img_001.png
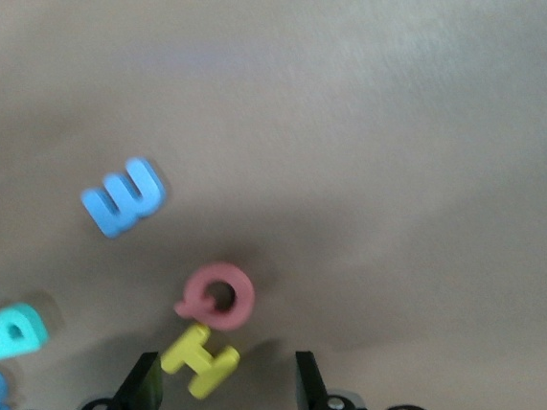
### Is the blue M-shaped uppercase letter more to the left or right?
left

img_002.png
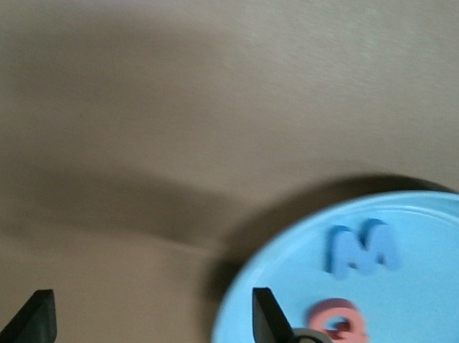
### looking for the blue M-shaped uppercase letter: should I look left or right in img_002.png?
right

